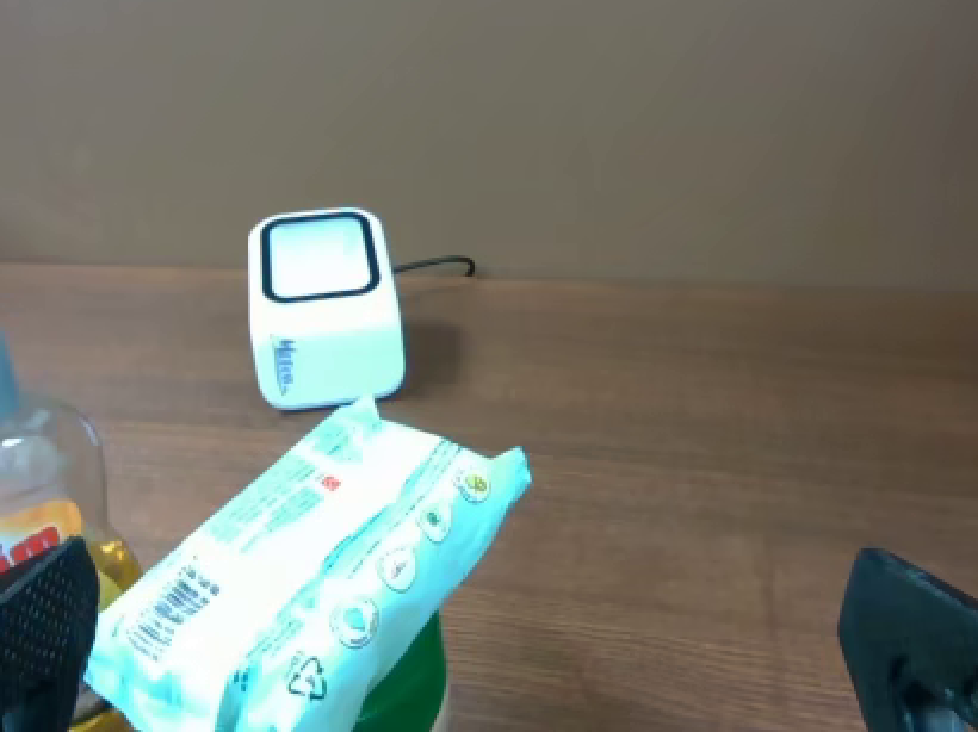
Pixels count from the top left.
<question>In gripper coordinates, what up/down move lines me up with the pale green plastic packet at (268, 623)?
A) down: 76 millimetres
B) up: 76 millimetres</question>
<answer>A) down: 76 millimetres</answer>
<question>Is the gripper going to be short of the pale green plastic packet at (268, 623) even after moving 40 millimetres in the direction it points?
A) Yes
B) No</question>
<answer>A) Yes</answer>
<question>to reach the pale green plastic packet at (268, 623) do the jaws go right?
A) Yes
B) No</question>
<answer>B) No</answer>
